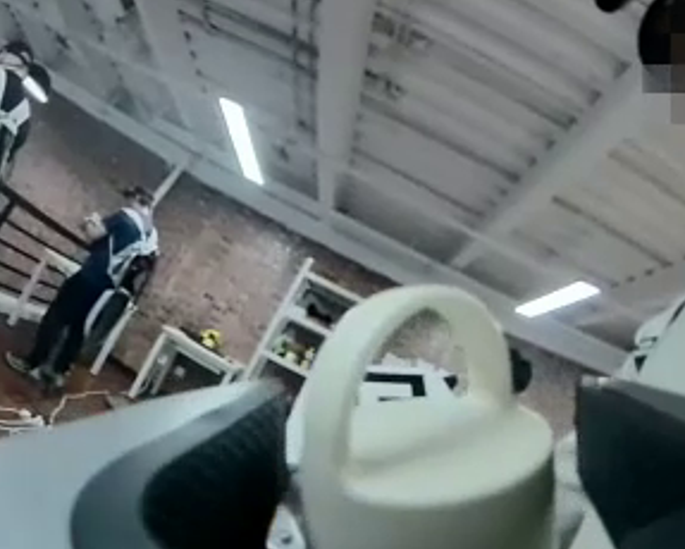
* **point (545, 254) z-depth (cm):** 309
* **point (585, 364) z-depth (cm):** 367
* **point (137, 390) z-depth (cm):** 323
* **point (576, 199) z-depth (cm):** 225
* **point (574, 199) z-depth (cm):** 226
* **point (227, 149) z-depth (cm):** 396
